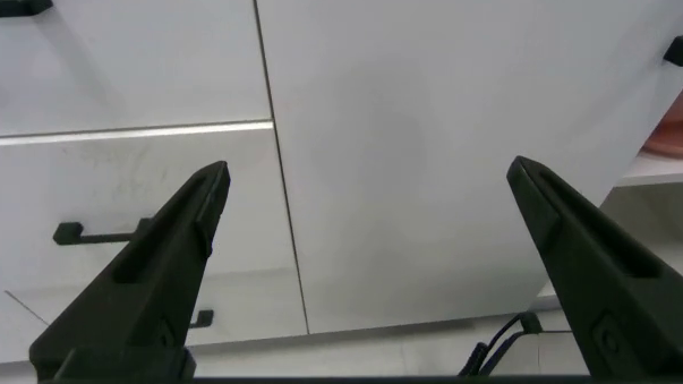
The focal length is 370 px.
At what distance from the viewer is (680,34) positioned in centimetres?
30.7

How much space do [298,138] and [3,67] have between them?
22.5cm

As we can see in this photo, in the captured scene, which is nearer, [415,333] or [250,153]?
[250,153]

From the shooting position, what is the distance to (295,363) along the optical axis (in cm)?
68.1

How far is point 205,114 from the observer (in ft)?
1.04

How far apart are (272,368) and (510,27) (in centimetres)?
64.6

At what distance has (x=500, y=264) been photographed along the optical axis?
0.53 m

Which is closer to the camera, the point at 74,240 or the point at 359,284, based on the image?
the point at 74,240

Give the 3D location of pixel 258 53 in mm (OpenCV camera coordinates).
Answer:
(-62, -104, 284)

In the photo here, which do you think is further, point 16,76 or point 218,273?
point 218,273

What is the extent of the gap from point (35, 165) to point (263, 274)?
25.9cm

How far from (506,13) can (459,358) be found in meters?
0.61

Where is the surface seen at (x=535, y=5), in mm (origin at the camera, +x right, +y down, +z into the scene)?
(145, -140, 277)

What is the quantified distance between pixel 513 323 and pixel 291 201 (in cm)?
56.9

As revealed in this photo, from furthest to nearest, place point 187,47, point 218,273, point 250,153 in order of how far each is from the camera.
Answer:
1. point 218,273
2. point 250,153
3. point 187,47

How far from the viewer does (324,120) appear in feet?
1.08

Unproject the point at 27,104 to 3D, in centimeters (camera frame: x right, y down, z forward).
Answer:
(-25.2, -7.0, 30.4)

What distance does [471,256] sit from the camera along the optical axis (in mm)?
503

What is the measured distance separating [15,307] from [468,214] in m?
0.60

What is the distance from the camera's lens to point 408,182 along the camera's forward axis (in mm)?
393

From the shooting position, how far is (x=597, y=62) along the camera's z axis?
31.7 centimetres

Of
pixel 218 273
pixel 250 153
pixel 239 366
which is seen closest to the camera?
pixel 250 153

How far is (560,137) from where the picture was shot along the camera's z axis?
37.2 centimetres
